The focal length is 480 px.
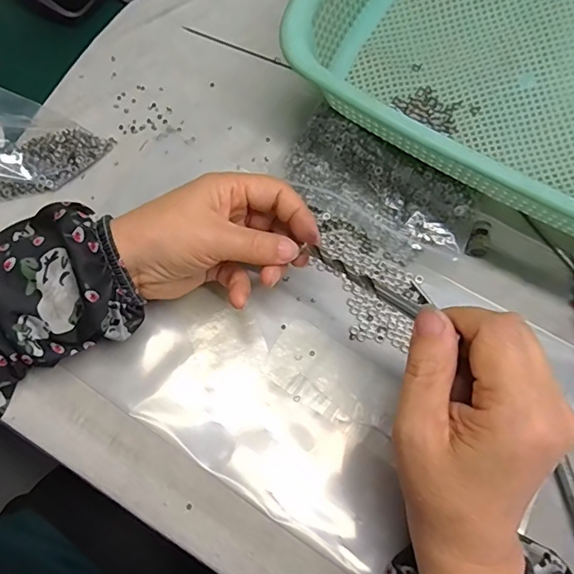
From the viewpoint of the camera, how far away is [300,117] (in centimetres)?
37.4

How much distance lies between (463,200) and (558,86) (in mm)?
104

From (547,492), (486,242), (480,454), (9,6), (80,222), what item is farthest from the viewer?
(9,6)

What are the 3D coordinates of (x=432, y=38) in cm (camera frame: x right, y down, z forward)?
(10.6, -18.7, 37.8)

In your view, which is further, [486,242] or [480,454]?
[486,242]

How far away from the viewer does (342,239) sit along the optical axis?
1.120 ft

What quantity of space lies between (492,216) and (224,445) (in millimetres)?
238

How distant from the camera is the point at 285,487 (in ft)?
0.914

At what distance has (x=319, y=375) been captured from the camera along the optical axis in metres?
0.305

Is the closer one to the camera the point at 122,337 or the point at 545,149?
the point at 122,337

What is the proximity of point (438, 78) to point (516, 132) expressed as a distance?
0.225ft

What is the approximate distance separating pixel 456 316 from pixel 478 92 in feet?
0.730

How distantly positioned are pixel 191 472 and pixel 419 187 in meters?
0.245

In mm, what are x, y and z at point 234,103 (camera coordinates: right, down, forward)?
(-43, -146, 382)

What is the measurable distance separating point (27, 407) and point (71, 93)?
0.829 ft

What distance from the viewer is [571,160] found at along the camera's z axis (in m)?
0.351

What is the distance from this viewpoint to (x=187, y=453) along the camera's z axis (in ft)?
0.920

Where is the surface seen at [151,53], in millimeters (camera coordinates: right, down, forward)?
(-116, -198, 398)

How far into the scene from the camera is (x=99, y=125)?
36.7 cm

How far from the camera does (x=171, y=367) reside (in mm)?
302

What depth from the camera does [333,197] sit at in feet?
1.150

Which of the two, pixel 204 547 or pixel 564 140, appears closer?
pixel 204 547

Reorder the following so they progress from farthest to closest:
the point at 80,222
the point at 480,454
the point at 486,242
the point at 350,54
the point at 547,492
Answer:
1. the point at 350,54
2. the point at 486,242
3. the point at 547,492
4. the point at 80,222
5. the point at 480,454
